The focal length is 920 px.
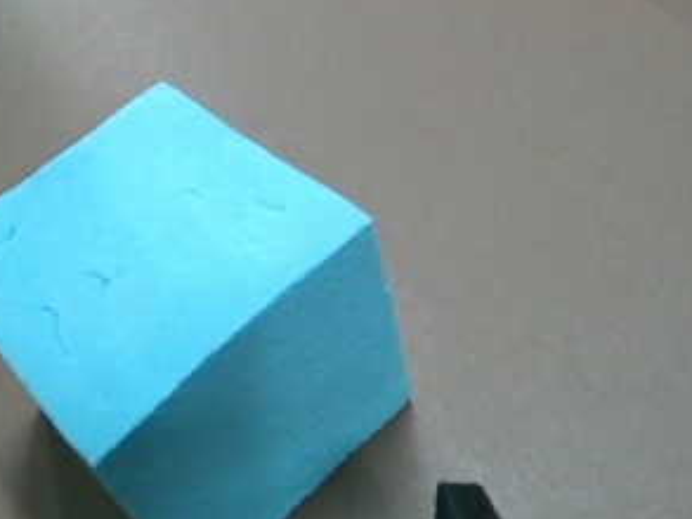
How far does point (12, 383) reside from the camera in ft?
0.71

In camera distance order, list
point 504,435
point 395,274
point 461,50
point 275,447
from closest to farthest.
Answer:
point 275,447 → point 504,435 → point 395,274 → point 461,50

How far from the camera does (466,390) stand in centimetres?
19.9

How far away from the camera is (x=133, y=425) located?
0.431ft

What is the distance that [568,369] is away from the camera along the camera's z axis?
0.652ft

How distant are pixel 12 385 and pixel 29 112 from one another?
3.92 inches

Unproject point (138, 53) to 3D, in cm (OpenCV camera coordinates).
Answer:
(-6.7, -6.7, 28.6)

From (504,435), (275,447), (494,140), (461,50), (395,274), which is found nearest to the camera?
(275,447)

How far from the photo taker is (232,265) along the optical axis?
0.478 ft

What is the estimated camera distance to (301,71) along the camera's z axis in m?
0.27

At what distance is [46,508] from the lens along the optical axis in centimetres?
19.5

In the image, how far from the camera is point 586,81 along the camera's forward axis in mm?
248

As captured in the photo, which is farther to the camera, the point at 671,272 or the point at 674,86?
the point at 674,86

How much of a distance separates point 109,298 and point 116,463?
27mm

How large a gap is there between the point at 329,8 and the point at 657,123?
10.6cm

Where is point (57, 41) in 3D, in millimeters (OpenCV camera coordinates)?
(-98, -74, 297)

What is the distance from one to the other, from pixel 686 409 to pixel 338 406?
69 mm

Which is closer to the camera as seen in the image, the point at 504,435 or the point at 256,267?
the point at 256,267

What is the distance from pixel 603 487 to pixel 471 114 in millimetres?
104

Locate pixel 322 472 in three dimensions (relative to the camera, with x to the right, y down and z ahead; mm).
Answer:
(-5, 42, 185)

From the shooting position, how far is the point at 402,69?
0.26m

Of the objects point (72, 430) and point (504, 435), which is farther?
point (504, 435)

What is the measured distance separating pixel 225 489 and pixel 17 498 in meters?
0.06
